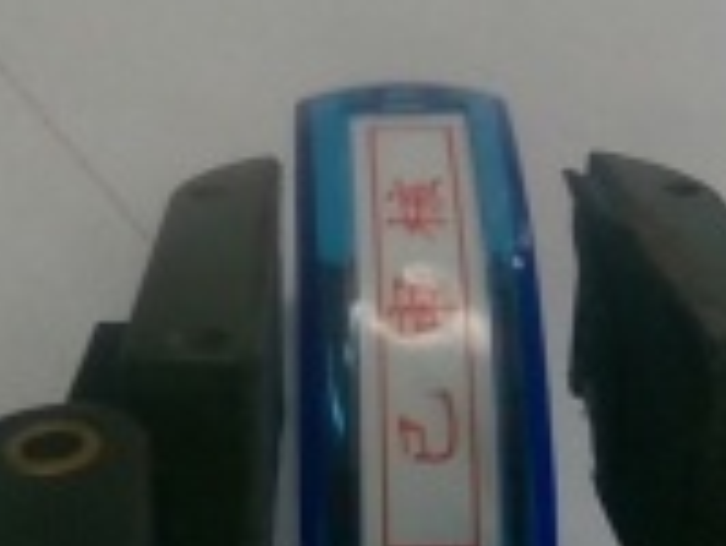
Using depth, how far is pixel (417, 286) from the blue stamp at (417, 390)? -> Estimated: 7 mm.
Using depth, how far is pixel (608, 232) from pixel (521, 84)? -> Estimated: 80 mm.
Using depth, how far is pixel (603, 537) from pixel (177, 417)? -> Estimated: 80 mm.
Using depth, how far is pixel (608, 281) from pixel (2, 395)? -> Estimated: 84 mm.
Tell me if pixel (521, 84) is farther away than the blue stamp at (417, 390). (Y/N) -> Y
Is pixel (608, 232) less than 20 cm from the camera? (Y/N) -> Y
